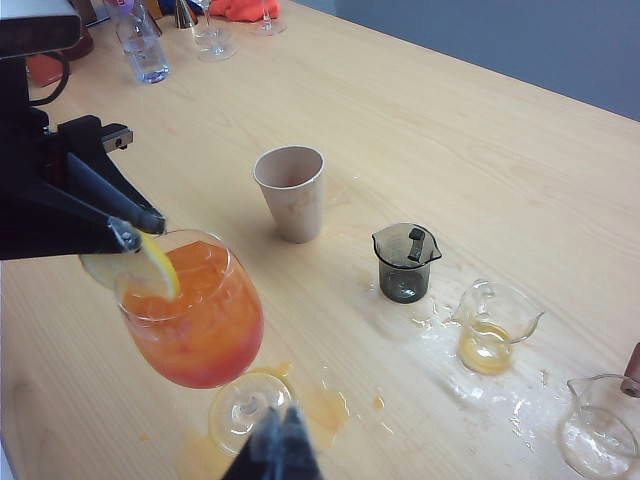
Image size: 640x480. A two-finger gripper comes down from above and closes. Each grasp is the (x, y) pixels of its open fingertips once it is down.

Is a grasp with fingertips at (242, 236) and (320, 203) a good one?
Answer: No

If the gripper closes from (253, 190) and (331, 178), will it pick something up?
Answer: Yes

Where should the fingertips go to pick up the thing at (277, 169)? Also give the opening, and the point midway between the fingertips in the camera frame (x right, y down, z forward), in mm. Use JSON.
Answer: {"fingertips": [[252, 194], [333, 179]], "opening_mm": 90, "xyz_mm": [-36, -57, 499]}

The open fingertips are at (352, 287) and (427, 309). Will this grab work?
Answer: No

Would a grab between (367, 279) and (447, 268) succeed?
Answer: Yes

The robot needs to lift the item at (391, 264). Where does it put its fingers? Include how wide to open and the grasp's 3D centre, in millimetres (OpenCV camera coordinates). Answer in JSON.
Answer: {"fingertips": [[361, 260], [449, 265]], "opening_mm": 86, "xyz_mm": [79, 24, 452]}

